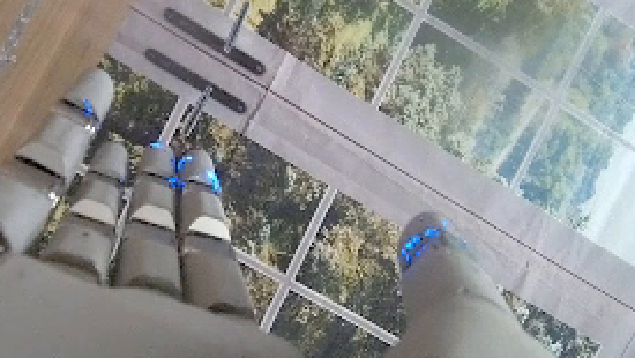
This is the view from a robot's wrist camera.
Please report the distance between the lens and the spot at 580,146. Report lengths in cm. ~68.7 centimeters
Compute the depth of the spot at 148,42 in camera coordinates. Report lengths in cm. ~54.1 centimeters
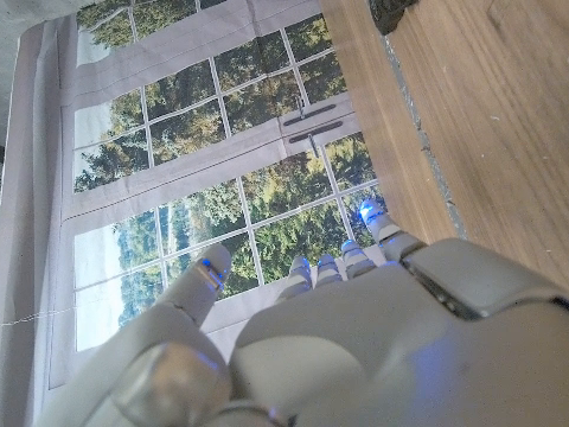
Please report the distance between the lens and the spot at 43,341. Report lengths in cm. ~59.5 centimeters
Compute the depth of the spot at 299,182 in camera coordinates. Report lengths in cm. ~57.5 centimeters
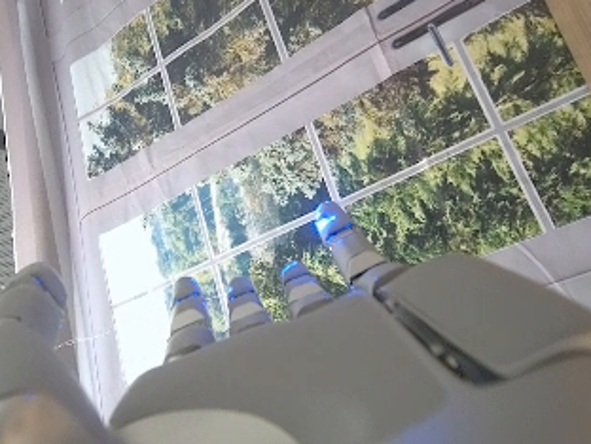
Please report the distance between the lens and the spot at 148,274. Report lengths in cm. ~64.0 centimeters
Compute the depth of the spot at 190,224 in camera coordinates. Report lengths in cm. ~63.0 centimeters
